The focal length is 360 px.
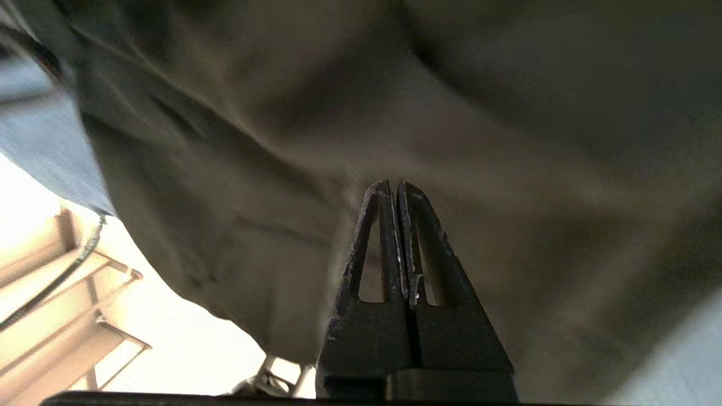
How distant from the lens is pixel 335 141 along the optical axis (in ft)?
0.66

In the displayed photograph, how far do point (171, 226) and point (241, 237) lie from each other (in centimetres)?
5.9

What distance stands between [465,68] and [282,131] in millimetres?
103

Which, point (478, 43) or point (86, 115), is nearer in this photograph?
point (478, 43)

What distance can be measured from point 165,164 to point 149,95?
1.84 inches

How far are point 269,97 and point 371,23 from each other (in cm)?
6.9

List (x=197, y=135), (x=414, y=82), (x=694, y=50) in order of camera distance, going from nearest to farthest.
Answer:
1. (x=694, y=50)
2. (x=414, y=82)
3. (x=197, y=135)

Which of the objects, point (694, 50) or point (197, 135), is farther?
point (197, 135)

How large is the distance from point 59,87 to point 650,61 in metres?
0.35

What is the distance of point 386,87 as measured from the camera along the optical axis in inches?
7.15

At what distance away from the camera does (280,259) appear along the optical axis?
270 mm

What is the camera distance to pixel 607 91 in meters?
0.15

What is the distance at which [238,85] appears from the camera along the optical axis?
0.658ft

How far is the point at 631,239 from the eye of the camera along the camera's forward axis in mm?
179

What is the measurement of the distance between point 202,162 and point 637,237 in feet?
0.83

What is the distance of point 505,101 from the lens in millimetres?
168

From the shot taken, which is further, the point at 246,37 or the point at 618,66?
the point at 246,37

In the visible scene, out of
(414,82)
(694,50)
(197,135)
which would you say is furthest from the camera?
(197,135)

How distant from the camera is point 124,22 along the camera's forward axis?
20.5cm

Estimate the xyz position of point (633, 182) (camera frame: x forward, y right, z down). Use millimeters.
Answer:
(163, 124, -10)

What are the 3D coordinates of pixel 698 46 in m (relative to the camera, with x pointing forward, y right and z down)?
(0.126, 0.118, -0.056)

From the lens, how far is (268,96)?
0.653ft

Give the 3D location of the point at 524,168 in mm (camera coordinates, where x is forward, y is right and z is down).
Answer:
(178, 80, -18)
